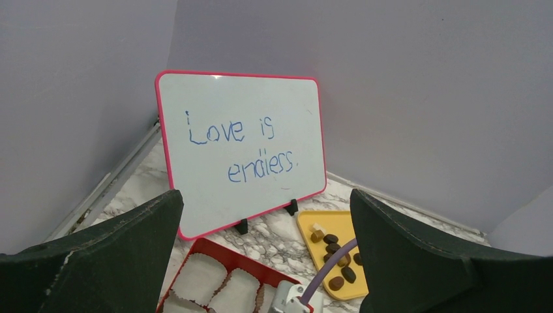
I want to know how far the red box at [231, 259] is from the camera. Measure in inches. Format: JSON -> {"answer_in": 19.3}
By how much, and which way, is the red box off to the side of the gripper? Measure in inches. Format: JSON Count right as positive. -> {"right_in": -3.0}
